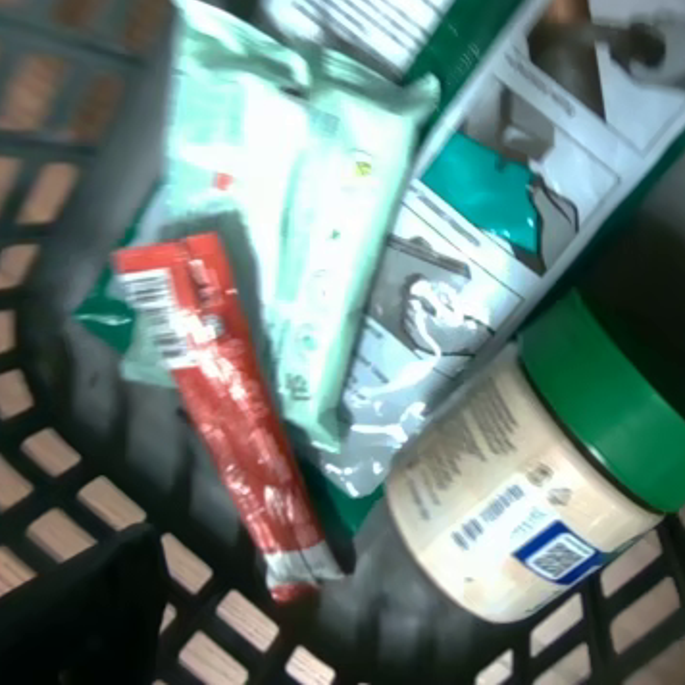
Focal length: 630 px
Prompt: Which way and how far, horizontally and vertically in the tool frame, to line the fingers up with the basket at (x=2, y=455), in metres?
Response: It's 0.161 m to the left and 0.067 m down.

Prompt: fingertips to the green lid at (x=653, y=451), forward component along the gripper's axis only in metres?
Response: 0.054 m forward.

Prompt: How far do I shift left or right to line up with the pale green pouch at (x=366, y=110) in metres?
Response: 0.020 m to the left, roughly.

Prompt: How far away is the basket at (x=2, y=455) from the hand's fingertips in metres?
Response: I estimate 0.209 m.

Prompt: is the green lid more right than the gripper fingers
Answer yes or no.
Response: yes

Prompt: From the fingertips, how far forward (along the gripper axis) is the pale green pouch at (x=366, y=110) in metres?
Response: 0.119 m ahead.

